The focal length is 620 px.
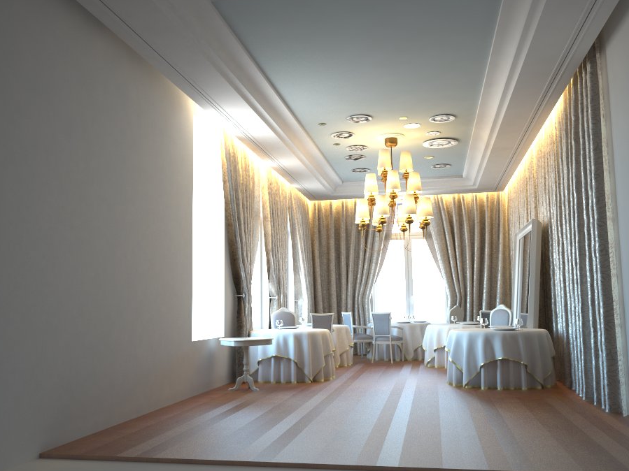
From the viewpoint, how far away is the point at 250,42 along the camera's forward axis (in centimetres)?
730

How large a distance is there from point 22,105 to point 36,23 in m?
0.81

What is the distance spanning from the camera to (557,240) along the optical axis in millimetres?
9637

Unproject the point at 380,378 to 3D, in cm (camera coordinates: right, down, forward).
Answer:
(112, 244, 1058)

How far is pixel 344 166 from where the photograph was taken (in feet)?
45.2

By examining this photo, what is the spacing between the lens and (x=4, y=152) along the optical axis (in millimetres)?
4969

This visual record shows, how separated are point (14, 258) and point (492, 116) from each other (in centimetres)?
748

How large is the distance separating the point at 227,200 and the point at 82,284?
14.5 ft

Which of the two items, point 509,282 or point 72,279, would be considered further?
point 509,282

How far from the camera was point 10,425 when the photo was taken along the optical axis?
491 centimetres

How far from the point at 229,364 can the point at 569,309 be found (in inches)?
210

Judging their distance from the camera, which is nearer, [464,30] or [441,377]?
[464,30]

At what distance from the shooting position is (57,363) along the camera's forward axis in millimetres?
5550

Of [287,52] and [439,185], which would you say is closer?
[287,52]

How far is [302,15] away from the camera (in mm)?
6650

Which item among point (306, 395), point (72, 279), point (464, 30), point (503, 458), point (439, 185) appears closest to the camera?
point (503, 458)

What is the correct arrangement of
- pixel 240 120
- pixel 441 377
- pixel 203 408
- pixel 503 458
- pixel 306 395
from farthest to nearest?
pixel 441 377
pixel 240 120
pixel 306 395
pixel 203 408
pixel 503 458

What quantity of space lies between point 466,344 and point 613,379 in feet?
8.42

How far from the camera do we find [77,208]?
597 cm

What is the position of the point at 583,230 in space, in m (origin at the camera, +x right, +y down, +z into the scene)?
(3.48, -0.07, 8.08)

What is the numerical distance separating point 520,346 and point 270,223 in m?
5.66

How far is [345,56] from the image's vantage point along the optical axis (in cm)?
774

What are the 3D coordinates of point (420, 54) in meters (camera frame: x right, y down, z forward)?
(1.32, -2.25, 7.72)
